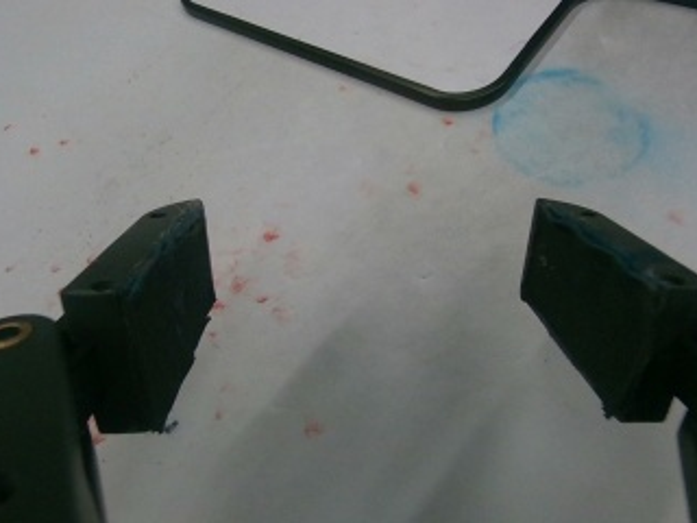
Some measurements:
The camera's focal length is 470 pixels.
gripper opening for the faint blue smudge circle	4.3 cm
